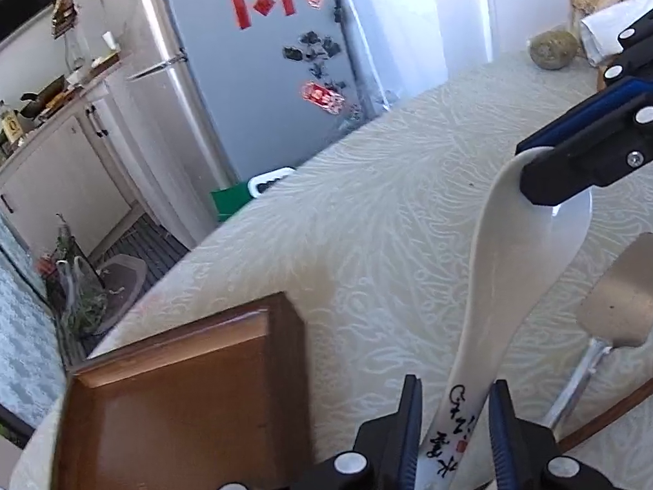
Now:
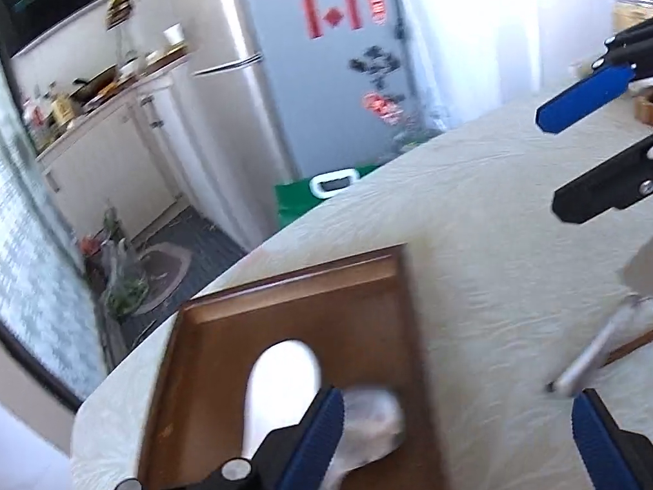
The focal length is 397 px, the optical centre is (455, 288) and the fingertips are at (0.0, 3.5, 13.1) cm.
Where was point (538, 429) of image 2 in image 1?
out of view
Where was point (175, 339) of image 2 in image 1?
[66, 413]
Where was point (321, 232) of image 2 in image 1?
[214, 265]
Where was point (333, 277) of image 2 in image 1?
[207, 337]
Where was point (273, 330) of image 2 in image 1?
[158, 402]
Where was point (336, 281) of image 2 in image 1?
[212, 340]
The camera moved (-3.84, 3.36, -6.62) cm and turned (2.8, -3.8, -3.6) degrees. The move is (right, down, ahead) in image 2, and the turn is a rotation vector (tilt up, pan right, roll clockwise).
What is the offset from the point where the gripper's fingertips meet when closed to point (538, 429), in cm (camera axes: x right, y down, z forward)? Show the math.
In image 1: out of view, so can't triangulate
Depth ~ 18.2 cm
Right of the camera ~ 4.1 cm
Down from the camera ~ 6.9 cm
From the fingertips = (right, down, depth) - fingertips = (4.1, 6.9, 18.2) - (0.0, 3.5, 13.1) = (4.1, 3.4, 5.1) cm
Between the fingers? no
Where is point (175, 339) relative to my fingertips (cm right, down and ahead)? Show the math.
In image 1: (66, 413)
Lens distortion: too large to triangulate
Depth ~ 22.1 cm
Right of the camera ~ -19.1 cm
Down from the camera ~ 3.5 cm
From the fingertips = (right, down, depth) - fingertips = (-19.1, 3.5, 22.1) - (0.0, 3.5, 13.1) = (-19.1, 0.0, 9.0) cm
Between the fingers? no
